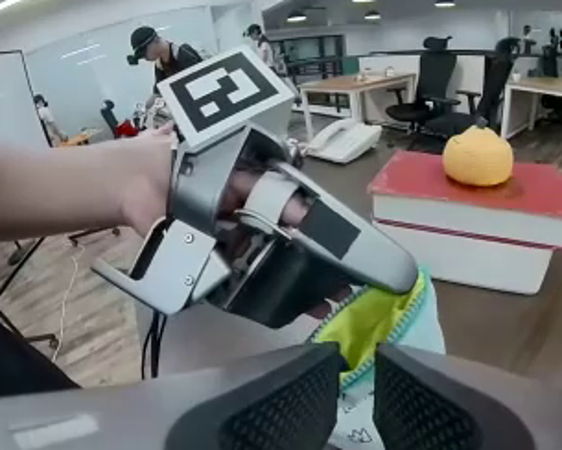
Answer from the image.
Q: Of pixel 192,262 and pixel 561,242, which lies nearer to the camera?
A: pixel 192,262
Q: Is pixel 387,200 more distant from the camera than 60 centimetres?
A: nope
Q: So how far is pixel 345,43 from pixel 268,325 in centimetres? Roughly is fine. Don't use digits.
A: six hundred twenty-two centimetres
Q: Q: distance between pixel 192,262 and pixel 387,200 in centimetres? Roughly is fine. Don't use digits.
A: twenty-eight centimetres
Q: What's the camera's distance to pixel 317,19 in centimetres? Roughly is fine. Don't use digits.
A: four hundred ninety-seven centimetres
